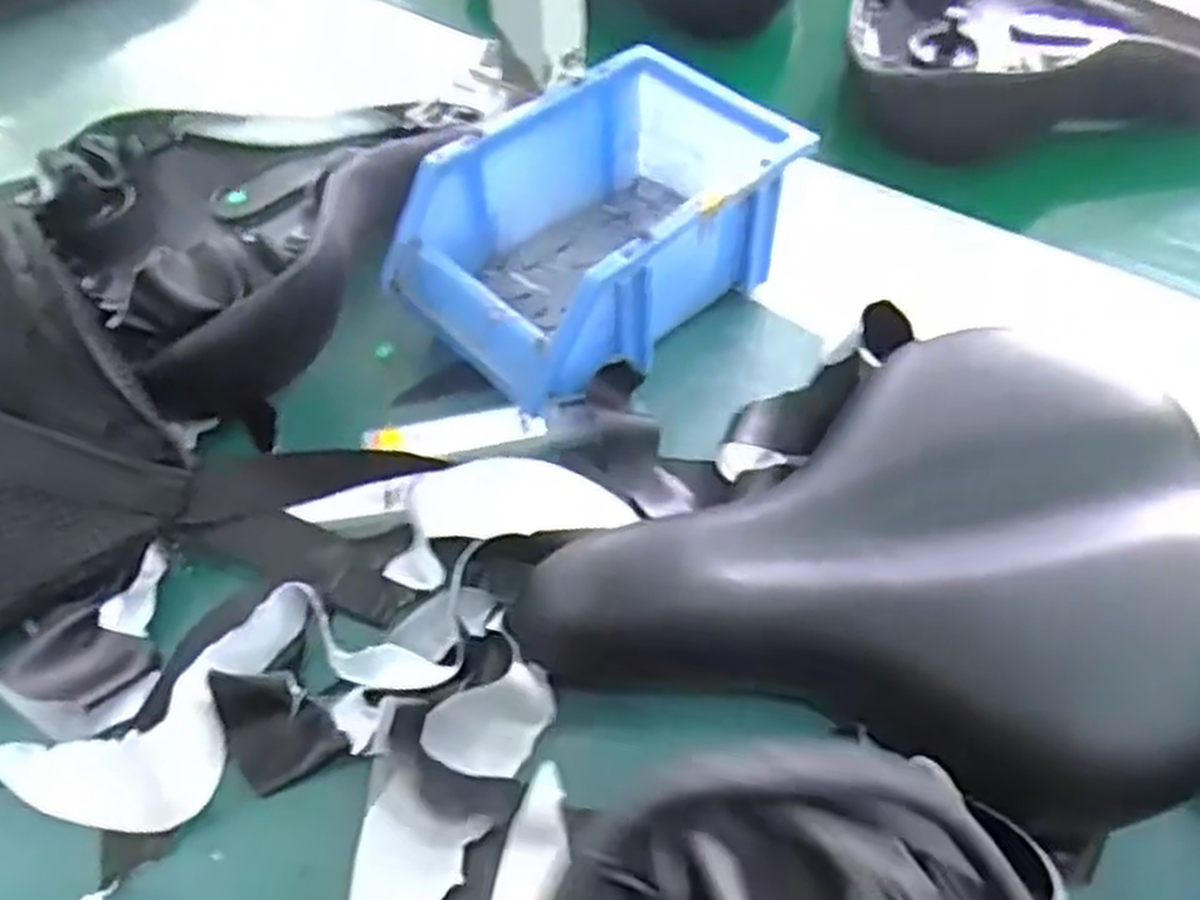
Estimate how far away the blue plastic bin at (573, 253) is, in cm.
45.9
